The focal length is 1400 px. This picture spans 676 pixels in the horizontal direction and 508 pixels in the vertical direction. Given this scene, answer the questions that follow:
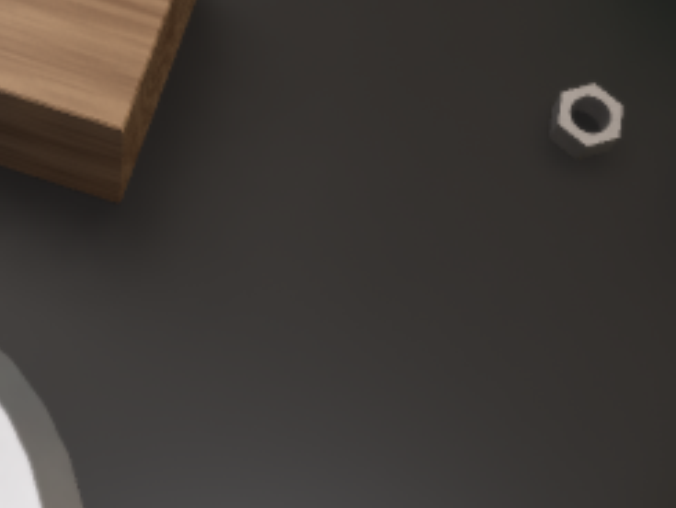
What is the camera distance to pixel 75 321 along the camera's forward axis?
0.869 feet

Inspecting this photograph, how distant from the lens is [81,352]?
26.3 cm

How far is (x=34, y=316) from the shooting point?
0.264 metres

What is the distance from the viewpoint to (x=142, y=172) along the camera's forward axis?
0.278 m

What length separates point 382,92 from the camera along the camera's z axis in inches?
11.56

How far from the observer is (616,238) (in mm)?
290

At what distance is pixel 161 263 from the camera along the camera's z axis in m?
0.272

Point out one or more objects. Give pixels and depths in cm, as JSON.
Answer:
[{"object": "block", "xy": [26, 4], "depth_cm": 25.1}, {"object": "nut", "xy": [591, 106], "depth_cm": 29.7}]

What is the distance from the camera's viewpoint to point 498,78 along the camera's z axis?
11.78 inches
